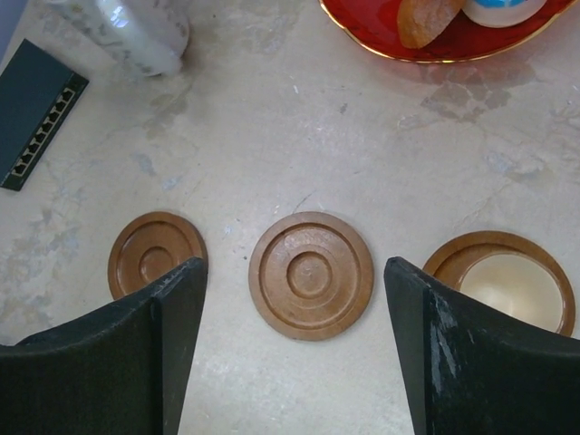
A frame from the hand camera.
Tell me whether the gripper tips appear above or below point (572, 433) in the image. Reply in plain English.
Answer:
The gripper tips appear above point (572, 433) in the image.
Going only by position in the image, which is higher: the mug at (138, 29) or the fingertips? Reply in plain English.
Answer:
In the image, the mug at (138, 29) appears higher than the fingertips.
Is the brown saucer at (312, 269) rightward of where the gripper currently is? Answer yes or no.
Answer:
Yes.
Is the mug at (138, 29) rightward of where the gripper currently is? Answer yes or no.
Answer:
No.
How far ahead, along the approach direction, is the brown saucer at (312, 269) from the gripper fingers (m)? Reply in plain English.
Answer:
The axial distance from the jaws to the brown saucer at (312, 269) is 0.101 meters.
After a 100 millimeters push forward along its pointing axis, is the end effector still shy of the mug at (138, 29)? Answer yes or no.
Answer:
Yes.
